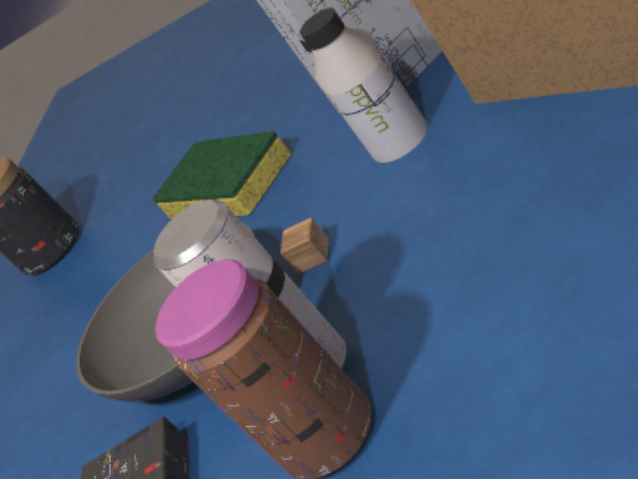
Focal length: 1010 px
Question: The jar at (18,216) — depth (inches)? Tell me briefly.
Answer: Depth: 37.7 in.

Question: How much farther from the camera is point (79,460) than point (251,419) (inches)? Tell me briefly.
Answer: That's about 7.5 in.

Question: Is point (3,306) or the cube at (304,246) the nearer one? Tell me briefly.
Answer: The nearer one is the cube at (304,246).

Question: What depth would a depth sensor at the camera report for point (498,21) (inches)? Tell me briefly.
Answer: I'd say 26.7 in.

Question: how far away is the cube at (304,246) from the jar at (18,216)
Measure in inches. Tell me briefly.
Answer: 14.5 in or so.

